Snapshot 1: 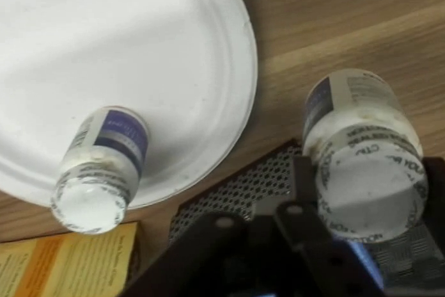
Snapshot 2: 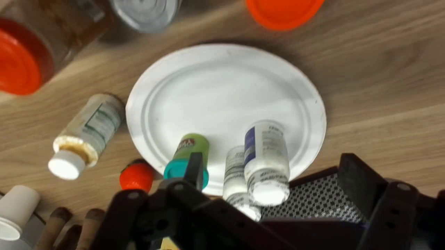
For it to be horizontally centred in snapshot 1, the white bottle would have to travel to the right.
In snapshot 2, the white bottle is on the left.
